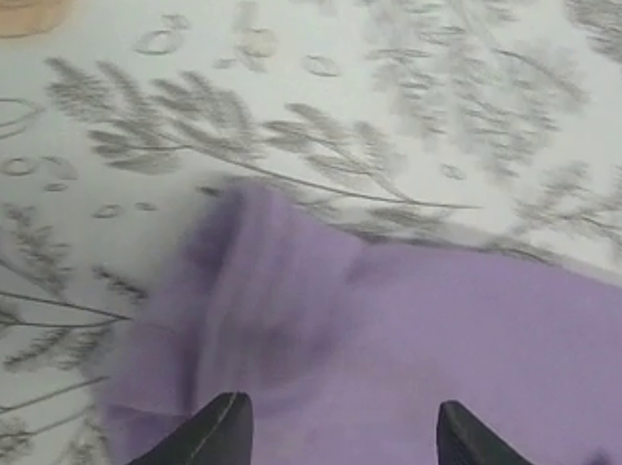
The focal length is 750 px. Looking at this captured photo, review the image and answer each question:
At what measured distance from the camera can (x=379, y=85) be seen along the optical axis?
197mm

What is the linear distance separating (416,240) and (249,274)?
0.165 ft

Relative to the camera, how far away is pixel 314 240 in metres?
0.19

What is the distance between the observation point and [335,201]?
19.9 cm

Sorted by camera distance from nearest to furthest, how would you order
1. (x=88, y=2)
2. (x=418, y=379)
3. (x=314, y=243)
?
(x=88, y=2)
(x=314, y=243)
(x=418, y=379)

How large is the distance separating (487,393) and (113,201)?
0.12 m

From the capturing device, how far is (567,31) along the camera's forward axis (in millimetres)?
213

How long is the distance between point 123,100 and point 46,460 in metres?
0.09

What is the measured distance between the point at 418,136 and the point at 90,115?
0.08 m

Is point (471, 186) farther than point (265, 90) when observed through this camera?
Yes

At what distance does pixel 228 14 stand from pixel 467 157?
75 mm

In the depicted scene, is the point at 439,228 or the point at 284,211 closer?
the point at 284,211

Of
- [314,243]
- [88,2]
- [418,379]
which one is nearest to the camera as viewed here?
[88,2]

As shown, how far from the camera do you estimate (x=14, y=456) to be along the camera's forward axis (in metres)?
0.18

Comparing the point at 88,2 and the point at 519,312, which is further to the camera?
the point at 519,312

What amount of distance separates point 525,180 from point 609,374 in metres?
0.07

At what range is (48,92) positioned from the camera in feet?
0.56

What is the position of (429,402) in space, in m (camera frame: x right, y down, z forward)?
(0.035, 0.050, 0.217)

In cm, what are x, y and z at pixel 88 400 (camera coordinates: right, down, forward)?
(-5.5, 4.2, 18.6)

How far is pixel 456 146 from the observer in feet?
0.68

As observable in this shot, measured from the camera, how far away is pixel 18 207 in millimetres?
173

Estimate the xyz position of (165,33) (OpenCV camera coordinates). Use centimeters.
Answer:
(-3.3, -4.4, 17.7)

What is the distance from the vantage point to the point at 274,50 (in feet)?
0.61
